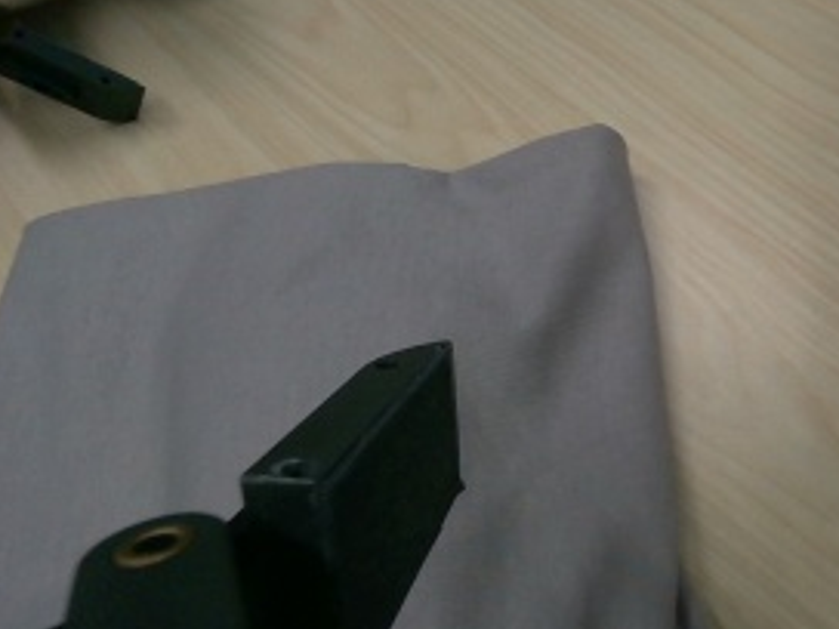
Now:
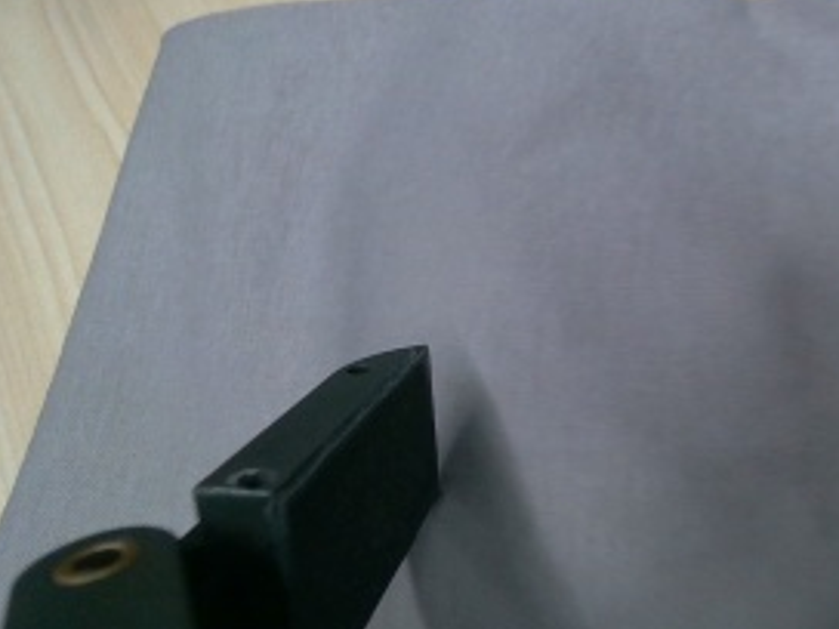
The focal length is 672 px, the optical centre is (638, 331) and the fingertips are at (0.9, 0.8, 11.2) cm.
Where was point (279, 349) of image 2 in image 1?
[121, 441]
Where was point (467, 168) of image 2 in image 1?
[252, 302]
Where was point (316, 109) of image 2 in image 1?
[146, 270]
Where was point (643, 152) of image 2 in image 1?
[361, 282]
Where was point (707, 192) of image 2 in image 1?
[396, 303]
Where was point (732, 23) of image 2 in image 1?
[433, 191]
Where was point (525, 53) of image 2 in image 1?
[291, 224]
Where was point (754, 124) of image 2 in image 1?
[438, 257]
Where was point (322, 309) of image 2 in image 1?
[152, 409]
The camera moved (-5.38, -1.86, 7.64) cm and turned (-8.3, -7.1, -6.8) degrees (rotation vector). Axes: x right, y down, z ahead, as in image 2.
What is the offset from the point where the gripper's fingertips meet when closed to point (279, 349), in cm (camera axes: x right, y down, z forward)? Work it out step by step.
Same point in image 1: (121, 441)
Lens distortion: small
With the camera's turn undone = (121, 441) rotated by (8.3, 7.1, 6.8) degrees = (242, 286)
Disparity in y = 286 − 349 = -63 px
Pixels from centre = 286 − 331 = -45 px
Depth = (focal length × move down − pixels from centre × move ahead) / disparity = (672 × (-1.86) − (-45) × 7.64) / (-63) = (-1249.92 − (-343.8)) / (-63) = -906.12 / (-63) = 14.4 cm
Right of the camera = (x − centre x) × depth / focal length = (279 − 638) × 14.4 / 672 = -7.7 cm
Down from the camera = (y − centre y) × depth / focal length = (349 − 331) × 14.4 / 672 = 0.4 cm
From the fingertips = (right, down, depth) − fingertips = (-7.7, 0.4, 14.4) − (0.9, 0.8, 11.2) = (-8.6, -0.4, 3.2) cm
Between the fingers? no
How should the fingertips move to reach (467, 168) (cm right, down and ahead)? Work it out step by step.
Same point in image 1: (252, 302)
Lens distortion: small
With the camera's turn undone = (252, 302) rotated by (8.3, 7.1, 6.8) degrees = (361, 169)
Disparity in x = 361 − 467 = -106 px
Pixels from centre = 361 − 638 = -277 px
Depth = (focal length × move right − pixels from centre × move ahead) / disparity = (672 × (-5.38) − (-277) × 7.64) / (-106) = (-3615.36 − (-2116.28)) / (-106) = -1499.08 / (-106) = 14.1 cm
Right of the camera = (x − centre x) × depth / focal length = (467 − 638) × 14.1 / 672 = -3.6 cm
Down from the camera = (y − centre y) × depth / focal length = (168 − 331) × 14.1 / 672 = -3.4 cm
From the fingertips = (right, down, depth) − fingertips = (-3.6, -3.4, 14.1) − (0.9, 0.8, 11.2) = (-4.5, -4.2, 2.9) cm
Between the fingers? no
